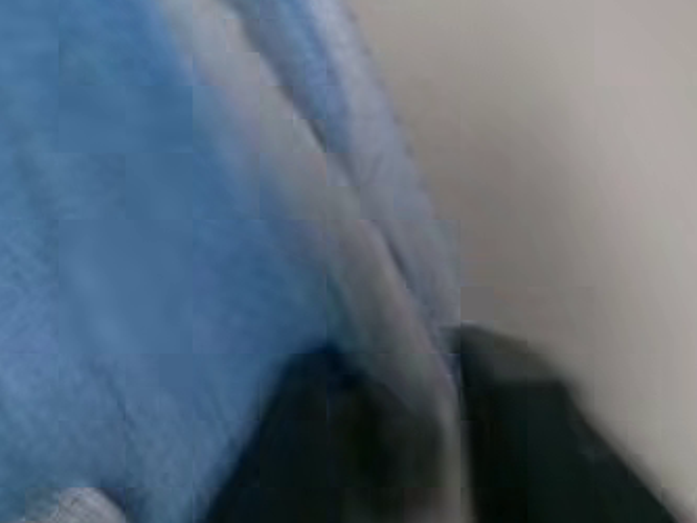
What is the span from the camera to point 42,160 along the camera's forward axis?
0.104 m

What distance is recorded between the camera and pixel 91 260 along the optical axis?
0.101 m

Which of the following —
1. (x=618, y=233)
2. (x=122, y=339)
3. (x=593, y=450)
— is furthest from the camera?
(x=618, y=233)

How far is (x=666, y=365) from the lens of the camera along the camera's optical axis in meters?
0.156

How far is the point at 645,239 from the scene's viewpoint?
0.545 ft

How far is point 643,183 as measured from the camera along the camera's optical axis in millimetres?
171

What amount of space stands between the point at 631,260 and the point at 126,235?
10.2 centimetres

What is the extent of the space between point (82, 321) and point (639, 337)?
0.105m

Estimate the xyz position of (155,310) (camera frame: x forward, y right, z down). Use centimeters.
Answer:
(9.9, -2.3, 0.6)

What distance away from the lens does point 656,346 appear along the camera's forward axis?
0.157 metres

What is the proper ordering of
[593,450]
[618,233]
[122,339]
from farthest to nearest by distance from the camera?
[618,233]
[122,339]
[593,450]

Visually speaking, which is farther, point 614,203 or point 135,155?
point 614,203

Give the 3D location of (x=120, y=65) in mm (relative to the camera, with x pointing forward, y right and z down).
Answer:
(108, -30, -25)

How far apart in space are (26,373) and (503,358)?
5.6cm

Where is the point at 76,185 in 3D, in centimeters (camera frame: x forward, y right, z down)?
(10.4, -3.4, -1.0)

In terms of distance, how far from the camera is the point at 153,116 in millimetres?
106

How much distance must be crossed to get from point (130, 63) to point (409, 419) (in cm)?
5.8

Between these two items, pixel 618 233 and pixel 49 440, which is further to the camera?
pixel 618 233

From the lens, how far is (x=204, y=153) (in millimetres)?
104

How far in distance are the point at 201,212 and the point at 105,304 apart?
0.053ft

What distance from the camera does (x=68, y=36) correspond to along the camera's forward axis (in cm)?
10.9

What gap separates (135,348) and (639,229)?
0.358 feet
